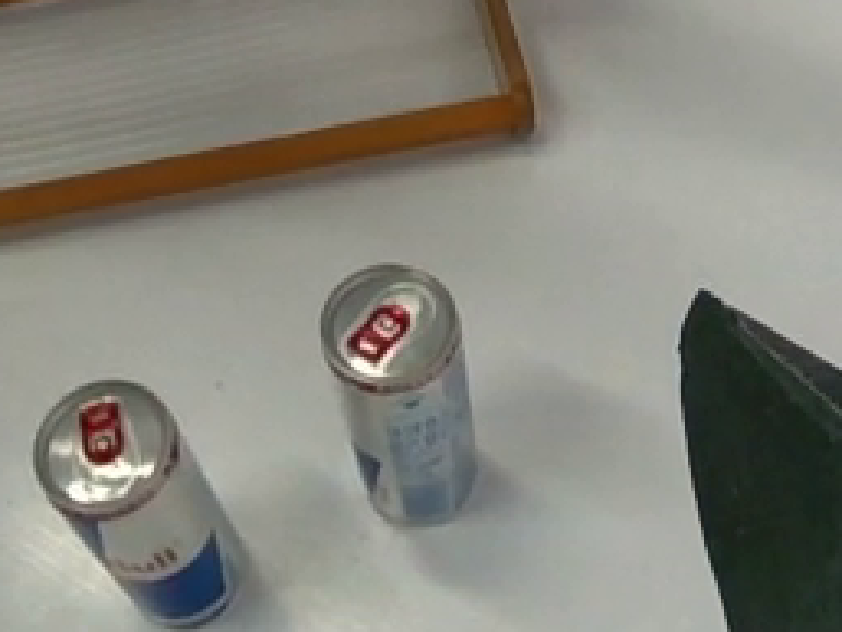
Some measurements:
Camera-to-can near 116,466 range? 45.6 cm.
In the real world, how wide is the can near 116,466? 4.8 cm.
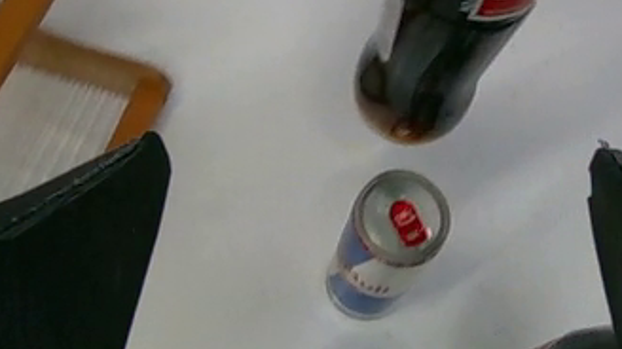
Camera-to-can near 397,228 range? 38.9 cm.
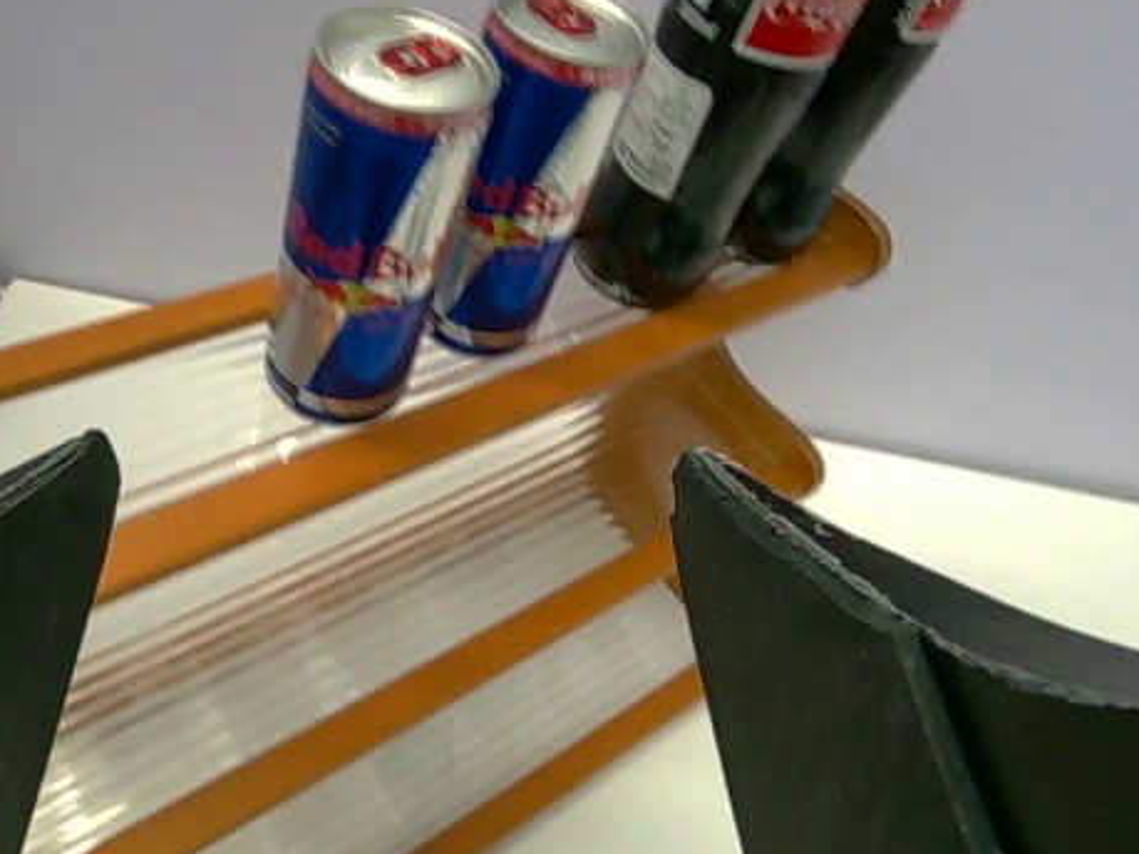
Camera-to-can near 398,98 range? 25.0 cm.
